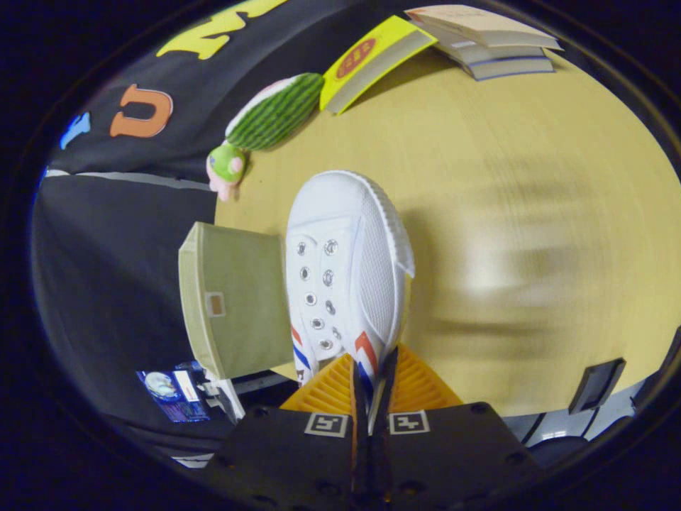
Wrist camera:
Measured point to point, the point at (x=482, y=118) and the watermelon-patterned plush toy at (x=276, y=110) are 38.5 centimeters apart.
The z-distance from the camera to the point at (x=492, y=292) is 20.6 centimeters.
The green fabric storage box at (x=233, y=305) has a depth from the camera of 34.1 centimeters.
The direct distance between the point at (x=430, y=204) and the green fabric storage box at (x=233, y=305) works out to 33.5 centimeters.
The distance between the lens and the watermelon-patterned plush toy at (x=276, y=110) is 37.8 centimeters.
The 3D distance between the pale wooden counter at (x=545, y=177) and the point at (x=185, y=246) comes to 61.9 centimeters.
